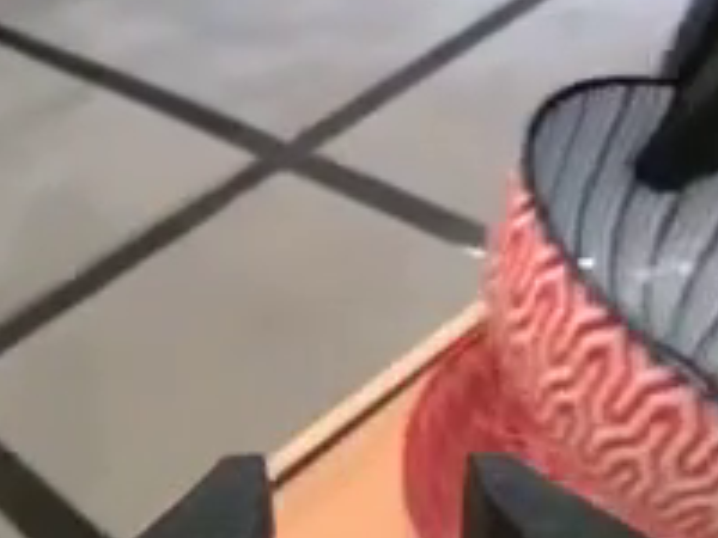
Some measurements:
the spot at pixel [256, 471] distance to camera - 10 cm.
closest between the spot at pixel [328, 12] and the spot at pixel [400, 295] - The spot at pixel [400, 295].
the spot at pixel [579, 199] camera depth - 28 cm.
depth reading for the spot at pixel [113, 356] - 186 cm.
